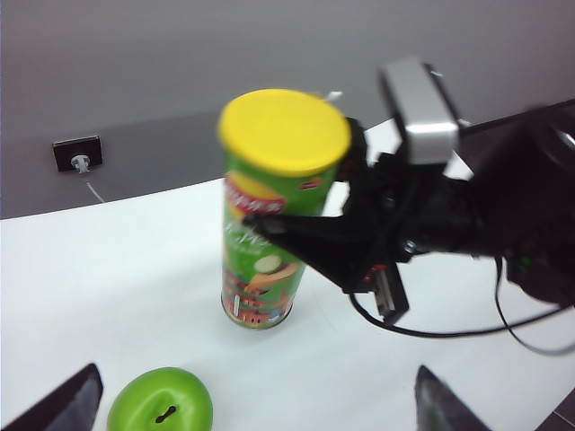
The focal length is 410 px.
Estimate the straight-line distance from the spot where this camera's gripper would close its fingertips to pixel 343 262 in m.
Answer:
0.164

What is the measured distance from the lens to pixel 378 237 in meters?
0.248

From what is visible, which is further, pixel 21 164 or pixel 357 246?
pixel 21 164

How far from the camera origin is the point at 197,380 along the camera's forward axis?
13.30 inches

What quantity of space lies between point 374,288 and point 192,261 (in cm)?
25.4

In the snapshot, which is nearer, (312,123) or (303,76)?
(312,123)

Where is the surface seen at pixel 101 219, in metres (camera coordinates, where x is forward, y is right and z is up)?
(0.446, -0.211, -0.003)

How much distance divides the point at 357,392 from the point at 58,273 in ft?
1.063

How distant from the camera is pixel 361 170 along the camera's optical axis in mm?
279

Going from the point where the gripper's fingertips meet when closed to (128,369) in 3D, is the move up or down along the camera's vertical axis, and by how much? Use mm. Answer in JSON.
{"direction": "down", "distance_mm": 103}

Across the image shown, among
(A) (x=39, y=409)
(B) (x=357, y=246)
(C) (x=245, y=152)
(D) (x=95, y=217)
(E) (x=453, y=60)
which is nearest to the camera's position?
(A) (x=39, y=409)

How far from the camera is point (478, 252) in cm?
28.9

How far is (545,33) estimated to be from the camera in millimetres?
1422

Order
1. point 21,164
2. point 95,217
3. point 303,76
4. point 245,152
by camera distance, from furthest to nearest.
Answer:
point 303,76 > point 21,164 > point 95,217 > point 245,152

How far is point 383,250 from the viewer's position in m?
0.249

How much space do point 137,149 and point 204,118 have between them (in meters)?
0.163

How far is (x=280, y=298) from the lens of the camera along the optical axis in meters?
0.342

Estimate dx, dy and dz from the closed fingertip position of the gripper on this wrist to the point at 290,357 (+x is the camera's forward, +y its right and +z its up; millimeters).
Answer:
(330, 5, -109)

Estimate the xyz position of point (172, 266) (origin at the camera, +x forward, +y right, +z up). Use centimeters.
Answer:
(44.1, -13.3, -5.4)

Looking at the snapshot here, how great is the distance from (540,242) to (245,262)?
196 millimetres

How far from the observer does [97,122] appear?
797mm

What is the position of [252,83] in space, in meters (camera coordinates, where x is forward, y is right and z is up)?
(0.914, -0.096, 0.299)

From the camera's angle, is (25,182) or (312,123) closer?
(312,123)

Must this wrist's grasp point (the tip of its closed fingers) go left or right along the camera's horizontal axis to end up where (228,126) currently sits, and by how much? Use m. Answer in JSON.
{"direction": "left", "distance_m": 0.027}

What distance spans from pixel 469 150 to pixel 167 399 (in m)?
1.728

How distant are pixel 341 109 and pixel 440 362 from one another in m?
0.866

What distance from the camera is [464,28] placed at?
1.152m
